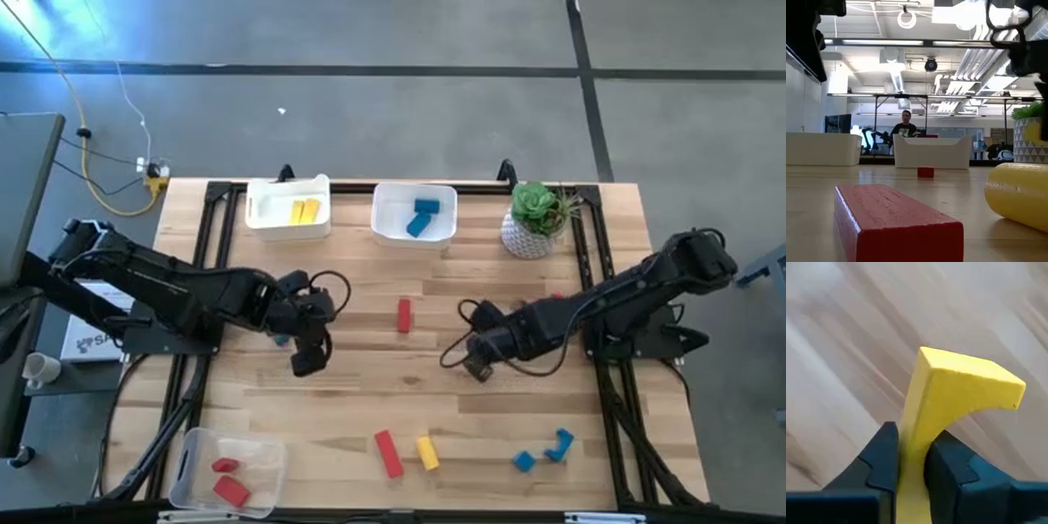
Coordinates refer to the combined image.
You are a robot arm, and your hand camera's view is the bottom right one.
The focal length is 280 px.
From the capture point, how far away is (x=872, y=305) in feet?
0.547

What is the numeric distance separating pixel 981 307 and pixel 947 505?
0.139m

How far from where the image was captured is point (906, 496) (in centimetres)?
8.9

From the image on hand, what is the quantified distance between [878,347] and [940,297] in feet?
0.162

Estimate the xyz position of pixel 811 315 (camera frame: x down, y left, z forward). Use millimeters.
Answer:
(-47, 65, 162)

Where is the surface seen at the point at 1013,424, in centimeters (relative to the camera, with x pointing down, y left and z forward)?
(1.9, -5.8, 17.9)

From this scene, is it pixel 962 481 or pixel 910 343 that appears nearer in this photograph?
pixel 962 481

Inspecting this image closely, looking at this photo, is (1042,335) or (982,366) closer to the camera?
(982,366)

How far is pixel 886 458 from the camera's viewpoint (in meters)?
0.075

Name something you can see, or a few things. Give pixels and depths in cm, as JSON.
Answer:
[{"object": "yellow block", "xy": [961, 390], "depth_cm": 8.4}]

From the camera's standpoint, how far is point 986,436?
17.7 cm

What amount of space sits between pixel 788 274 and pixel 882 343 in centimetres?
7.3

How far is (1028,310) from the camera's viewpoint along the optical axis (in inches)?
7.06

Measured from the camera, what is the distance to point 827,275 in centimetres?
16.3

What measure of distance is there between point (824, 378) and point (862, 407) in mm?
29

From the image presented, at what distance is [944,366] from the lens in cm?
8.4

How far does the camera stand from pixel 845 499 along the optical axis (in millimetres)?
35

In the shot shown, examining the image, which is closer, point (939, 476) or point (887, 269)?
point (939, 476)
